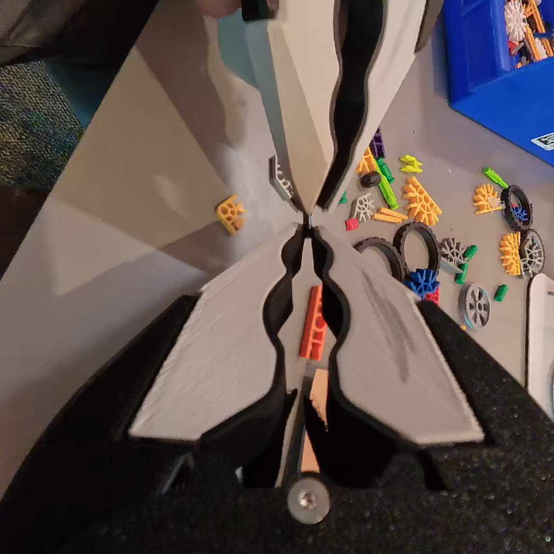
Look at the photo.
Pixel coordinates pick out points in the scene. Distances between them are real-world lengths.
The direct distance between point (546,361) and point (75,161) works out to 40 centimetres.
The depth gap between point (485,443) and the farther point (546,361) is 26 centimetres.
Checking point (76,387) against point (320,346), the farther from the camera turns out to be point (320,346).
